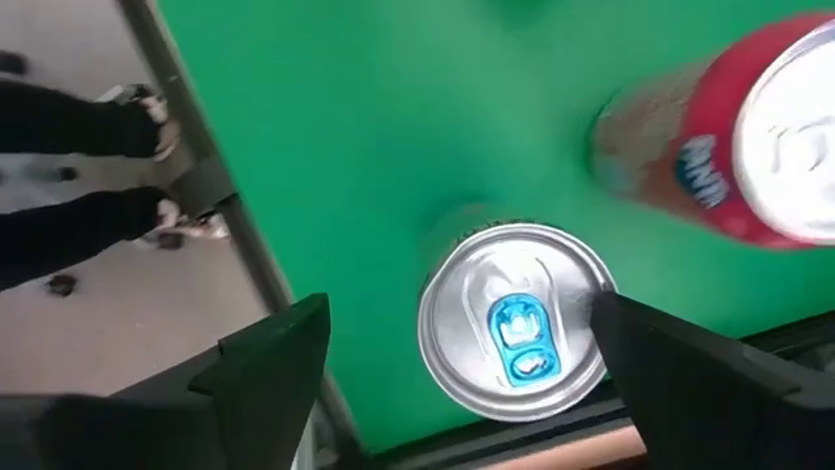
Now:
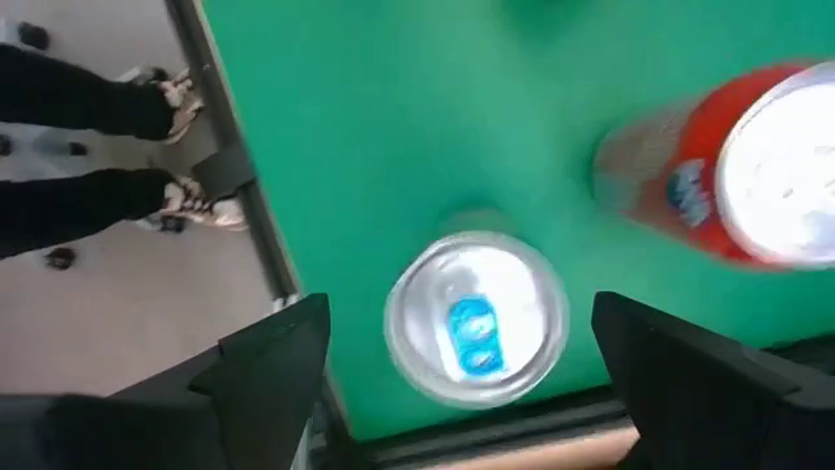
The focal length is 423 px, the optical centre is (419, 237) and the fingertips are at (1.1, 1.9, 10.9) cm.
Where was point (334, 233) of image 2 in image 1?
[326, 237]
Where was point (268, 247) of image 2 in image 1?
[256, 260]
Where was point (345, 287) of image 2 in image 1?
[341, 293]
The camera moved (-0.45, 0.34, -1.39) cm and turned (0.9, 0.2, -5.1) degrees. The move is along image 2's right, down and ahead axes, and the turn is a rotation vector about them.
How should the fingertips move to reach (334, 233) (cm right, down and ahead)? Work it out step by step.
Same point in image 1: (326, 237)
Lens distortion: small
With the camera's turn undone = (326, 237) rotated by (-0.9, -0.2, 5.1) degrees = (325, 235)
Parallax in x = 325 − 334 = -9 px, too small to triangulate
Depth by eye ≈ 27.3 cm
Right of the camera = (x − centre x) × depth / focal length = (334 − 419) × 27.3 / 423 = -5.5 cm
Down from the camera = (y − centre y) × depth / focal length = (233 − 237) × 27.3 / 423 = -0.3 cm
From the fingertips = (right, down, depth) − fingertips = (-5.5, -0.3, 27.3) − (1.1, 1.9, 10.9) = (-6.6, -2.2, 16.4) cm
Would the fingertips close on that exact spot? no
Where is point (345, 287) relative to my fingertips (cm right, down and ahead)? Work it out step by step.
Same point in image 1: (341, 293)
Lens distortion: small
With the camera's turn undone = (341, 293) rotated by (-0.9, -0.2, 5.1) degrees = (334, 293)
Parallax in x = 334 − 345 = -11 px
Pixels from centre = 334 − 419 = -85 px
Depth = (focal length × move right − pixels from centre × move ahead) / parallax = (423 × (-0.45) − (-85) × (-1.39)) / (-11) = (-190.35 − 118.15) / (-11) = -308.5 / (-11) = 28.0 cm
Right of the camera = (x − centre x) × depth / focal length = (345 − 419) × 28.0 / 423 = -4.9 cm
Down from the camera = (y − centre y) × depth / focal length = (287 − 237) × 28.0 / 423 = 3.3 cm
From the fingertips = (right, down, depth) − fingertips = (-4.9, 3.3, 28.0) − (1.1, 1.9, 10.9) = (-6.0, 1.4, 17.1) cm
Would the fingertips close on that exact spot? no
